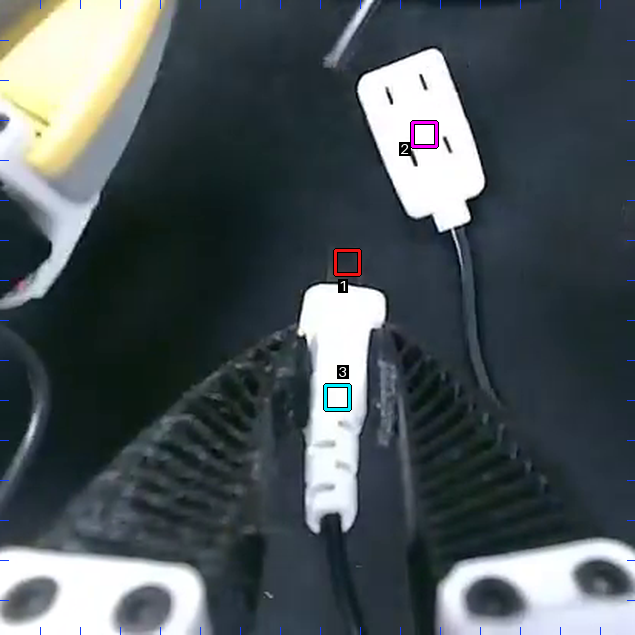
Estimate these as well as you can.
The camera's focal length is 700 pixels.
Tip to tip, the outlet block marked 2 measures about 0.06 meters.
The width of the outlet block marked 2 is 0.03 meters.
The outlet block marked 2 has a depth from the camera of 0.22 meters.
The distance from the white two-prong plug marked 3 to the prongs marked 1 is 0.03 meters.
